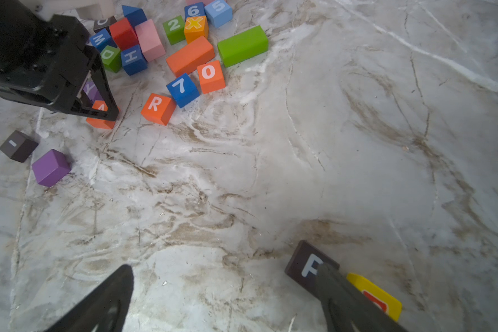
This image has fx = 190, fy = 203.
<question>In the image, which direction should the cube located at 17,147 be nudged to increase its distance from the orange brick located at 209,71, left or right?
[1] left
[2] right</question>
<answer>[1]</answer>
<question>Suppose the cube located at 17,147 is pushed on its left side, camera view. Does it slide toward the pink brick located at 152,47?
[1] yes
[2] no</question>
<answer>[1]</answer>
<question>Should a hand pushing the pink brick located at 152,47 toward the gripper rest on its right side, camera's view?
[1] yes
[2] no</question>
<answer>[2]</answer>
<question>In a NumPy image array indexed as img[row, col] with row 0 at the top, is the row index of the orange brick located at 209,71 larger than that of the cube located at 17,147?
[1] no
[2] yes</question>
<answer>[1]</answer>
